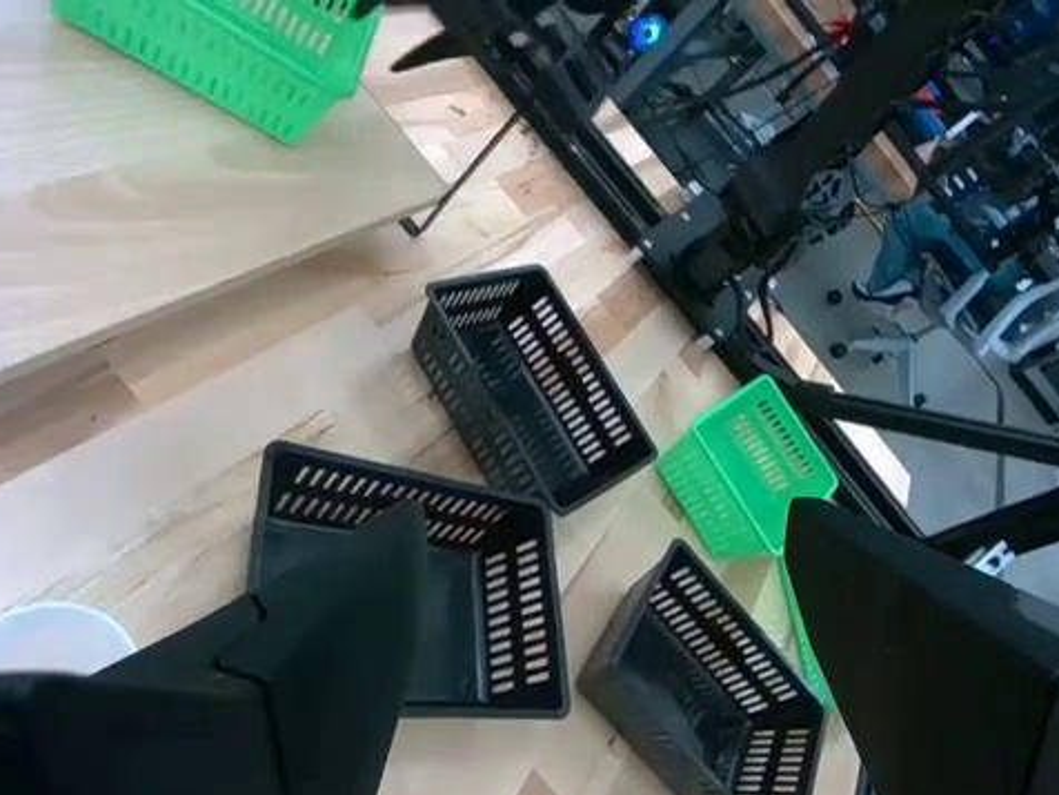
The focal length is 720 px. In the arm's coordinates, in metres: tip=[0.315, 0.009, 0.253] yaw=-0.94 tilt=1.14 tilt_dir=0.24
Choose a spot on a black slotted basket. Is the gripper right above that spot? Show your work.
Black slotted basket: at (704, 700)
Going straight down, the gripper lands at: (132, 780)
Gap right in the image ≈ 0.330 m
Gap up in the image ≈ 0.084 m
Image right, in the arm's axes = (cos(yaw), sin(yaw)) = (cos(-0.94), sin(-0.94)) = (0.590, -0.808)
Image up, in the arm's axes = (-sin(yaw), cos(yaw)) = (0.808, 0.590)
Move = gap right × image right + gap up × image up = 0.330 × (0.590, -0.808) + 0.084 × (0.808, 0.590) = (0.263, -0.217) m
Target = tip + move = (0.315, 0.009) + (0.263, -0.217) = (0.578, -0.208) m
Distance to move = √(0.263² + (-0.217)²) = 0.341 m
Lined up (within 0.02 m)? 0.341 ≥ 0.02, so no
